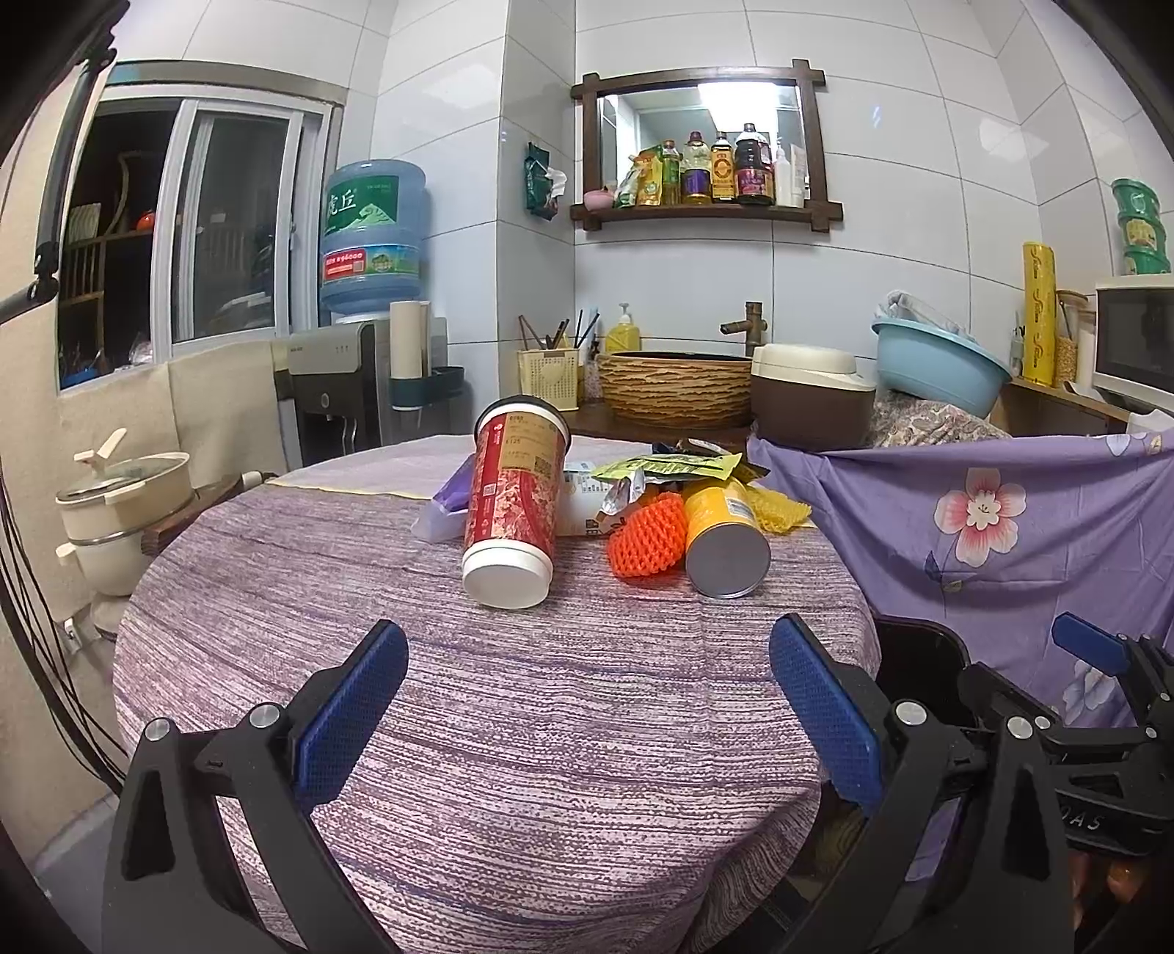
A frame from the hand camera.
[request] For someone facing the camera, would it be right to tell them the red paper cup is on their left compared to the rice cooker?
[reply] No
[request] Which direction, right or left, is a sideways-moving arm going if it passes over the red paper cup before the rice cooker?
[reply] Right
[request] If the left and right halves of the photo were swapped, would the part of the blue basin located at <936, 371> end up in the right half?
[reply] No
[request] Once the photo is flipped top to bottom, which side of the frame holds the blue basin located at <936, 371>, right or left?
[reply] Right
